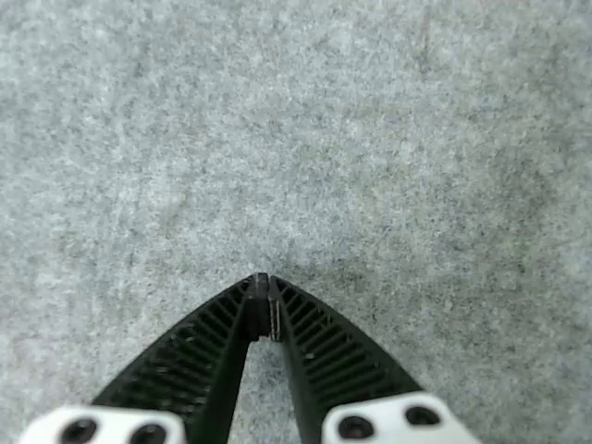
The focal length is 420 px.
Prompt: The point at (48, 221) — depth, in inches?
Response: 5.5

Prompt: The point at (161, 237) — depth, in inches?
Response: 5.4

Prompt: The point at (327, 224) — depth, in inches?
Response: 5.1

